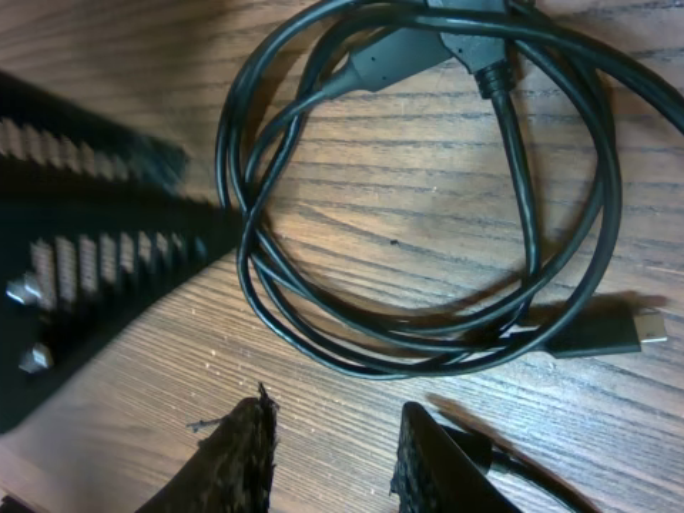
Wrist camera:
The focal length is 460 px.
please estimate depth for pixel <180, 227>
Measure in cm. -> 12.6 centimeters
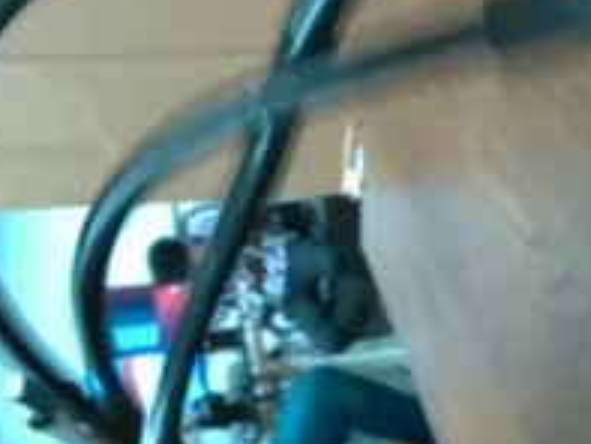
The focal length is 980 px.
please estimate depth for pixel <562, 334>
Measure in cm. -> 44.1 centimeters
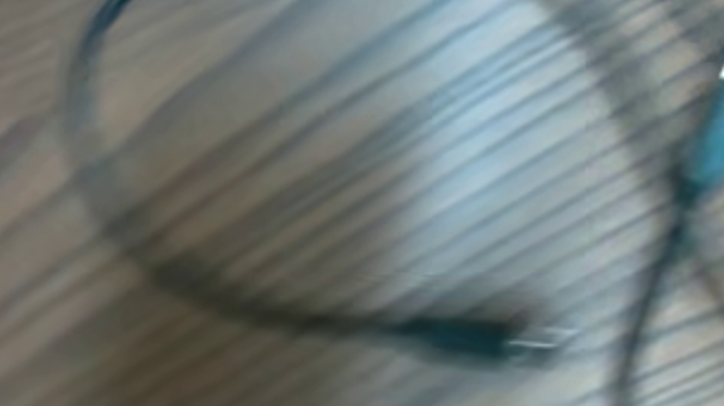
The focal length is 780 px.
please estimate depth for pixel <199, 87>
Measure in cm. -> 21.5 centimeters
